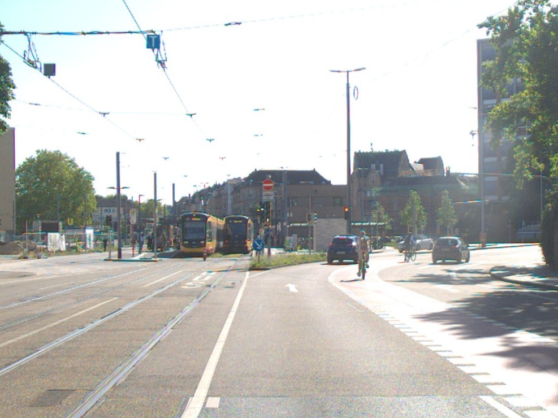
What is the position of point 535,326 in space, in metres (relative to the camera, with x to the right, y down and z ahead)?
(4.56, 1.99, 15.94)

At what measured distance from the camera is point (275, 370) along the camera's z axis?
1084 centimetres

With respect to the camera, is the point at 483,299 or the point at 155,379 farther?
the point at 483,299

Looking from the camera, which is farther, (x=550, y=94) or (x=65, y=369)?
(x=550, y=94)

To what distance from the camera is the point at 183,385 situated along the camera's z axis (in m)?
9.72

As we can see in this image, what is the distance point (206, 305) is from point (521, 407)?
14163mm

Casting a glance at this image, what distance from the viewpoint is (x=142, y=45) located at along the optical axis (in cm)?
2075

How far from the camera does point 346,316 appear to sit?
60.7 ft

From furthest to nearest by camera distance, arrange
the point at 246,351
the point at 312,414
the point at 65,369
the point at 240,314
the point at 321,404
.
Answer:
the point at 240,314
the point at 246,351
the point at 65,369
the point at 321,404
the point at 312,414

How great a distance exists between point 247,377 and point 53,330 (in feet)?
22.7

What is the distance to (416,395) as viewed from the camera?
903 centimetres

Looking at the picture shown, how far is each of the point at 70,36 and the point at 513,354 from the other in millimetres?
14236

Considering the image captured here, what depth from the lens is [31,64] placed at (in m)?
22.1

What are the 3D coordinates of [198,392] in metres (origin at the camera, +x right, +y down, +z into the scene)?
(-0.82, 1.79, 9.33)

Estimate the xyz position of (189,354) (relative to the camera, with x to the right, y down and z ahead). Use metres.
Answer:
(-1.23, 1.90, 12.52)

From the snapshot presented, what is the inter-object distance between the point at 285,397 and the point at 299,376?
1.13 meters

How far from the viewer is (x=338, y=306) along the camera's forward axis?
2147 centimetres

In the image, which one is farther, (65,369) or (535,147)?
(535,147)

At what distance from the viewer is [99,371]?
10.9 metres

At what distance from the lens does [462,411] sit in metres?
8.08

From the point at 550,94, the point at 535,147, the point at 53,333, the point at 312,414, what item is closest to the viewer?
the point at 312,414

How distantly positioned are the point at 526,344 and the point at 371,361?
298 centimetres

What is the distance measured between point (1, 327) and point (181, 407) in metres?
9.59
